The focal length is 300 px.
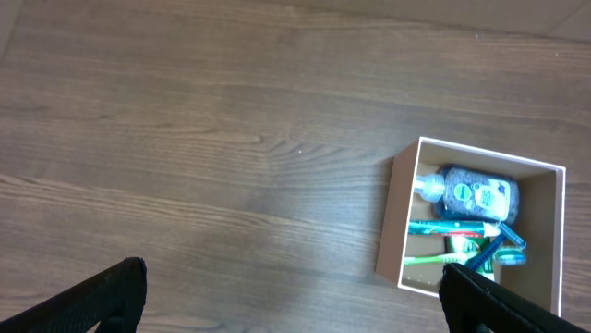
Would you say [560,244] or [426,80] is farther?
[426,80]

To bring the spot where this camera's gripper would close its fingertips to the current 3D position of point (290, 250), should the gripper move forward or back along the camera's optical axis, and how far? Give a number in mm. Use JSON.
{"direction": "forward", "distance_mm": 357}

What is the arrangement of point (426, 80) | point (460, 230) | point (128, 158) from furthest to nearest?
point (426, 80), point (128, 158), point (460, 230)

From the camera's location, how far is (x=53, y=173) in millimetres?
475

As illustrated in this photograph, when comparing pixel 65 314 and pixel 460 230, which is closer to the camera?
pixel 65 314

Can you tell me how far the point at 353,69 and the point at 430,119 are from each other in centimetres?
15.5

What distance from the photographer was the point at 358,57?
0.521m

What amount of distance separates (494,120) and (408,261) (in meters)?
0.279

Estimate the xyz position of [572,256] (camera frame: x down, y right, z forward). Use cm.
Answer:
(13.5, 41.7, 45.2)

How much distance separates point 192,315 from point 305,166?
277 millimetres

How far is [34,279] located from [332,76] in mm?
559

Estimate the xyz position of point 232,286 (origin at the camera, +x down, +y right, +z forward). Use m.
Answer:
(0.174, -0.097, 0.441)

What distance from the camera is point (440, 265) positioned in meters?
0.445

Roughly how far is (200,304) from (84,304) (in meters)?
0.414

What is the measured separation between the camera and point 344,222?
1.514 feet

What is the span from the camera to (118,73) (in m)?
0.512

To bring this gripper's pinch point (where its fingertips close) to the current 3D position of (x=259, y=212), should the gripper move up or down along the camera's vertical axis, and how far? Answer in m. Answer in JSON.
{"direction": "down", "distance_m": 0.034}

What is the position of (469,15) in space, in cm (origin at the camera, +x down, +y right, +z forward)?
(-26.0, 29.1, 50.5)

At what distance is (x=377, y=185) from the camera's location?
47.4 cm

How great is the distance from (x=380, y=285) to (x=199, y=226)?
0.939 feet

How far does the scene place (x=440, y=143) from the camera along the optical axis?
15.15 inches

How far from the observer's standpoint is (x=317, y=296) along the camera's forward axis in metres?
0.439

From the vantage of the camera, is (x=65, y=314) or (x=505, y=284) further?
(x=505, y=284)

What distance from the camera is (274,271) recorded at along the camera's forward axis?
446 mm

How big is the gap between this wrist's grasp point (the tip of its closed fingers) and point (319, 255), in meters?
0.370

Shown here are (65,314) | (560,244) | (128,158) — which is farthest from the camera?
(128,158)

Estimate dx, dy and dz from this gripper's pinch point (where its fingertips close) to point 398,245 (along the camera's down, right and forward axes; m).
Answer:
(0.063, 0.127, 0.281)
